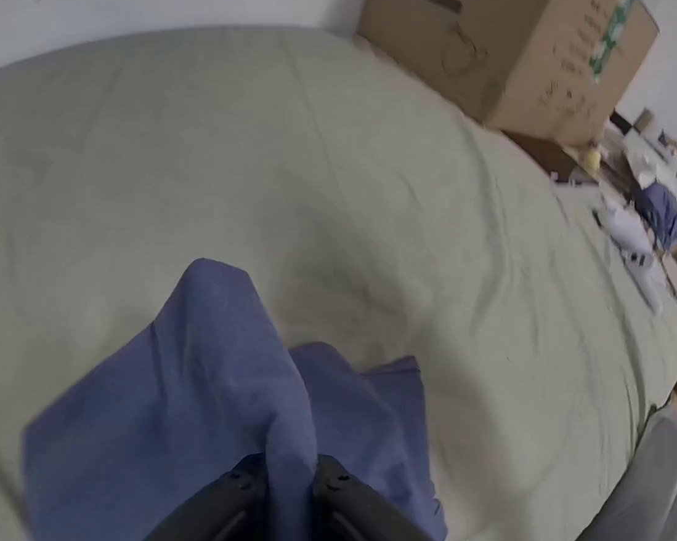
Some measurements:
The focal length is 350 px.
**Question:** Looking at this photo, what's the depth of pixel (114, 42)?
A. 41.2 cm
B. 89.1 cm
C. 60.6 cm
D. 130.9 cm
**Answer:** C

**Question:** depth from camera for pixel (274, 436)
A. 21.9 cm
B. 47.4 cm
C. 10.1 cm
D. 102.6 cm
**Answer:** C

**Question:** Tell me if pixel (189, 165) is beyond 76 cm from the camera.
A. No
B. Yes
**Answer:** A

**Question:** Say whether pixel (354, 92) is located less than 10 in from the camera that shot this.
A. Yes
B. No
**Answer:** B

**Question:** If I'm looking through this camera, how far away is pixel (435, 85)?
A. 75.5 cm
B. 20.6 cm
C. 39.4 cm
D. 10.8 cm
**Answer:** A

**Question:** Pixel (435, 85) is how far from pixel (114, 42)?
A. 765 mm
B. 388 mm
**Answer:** A

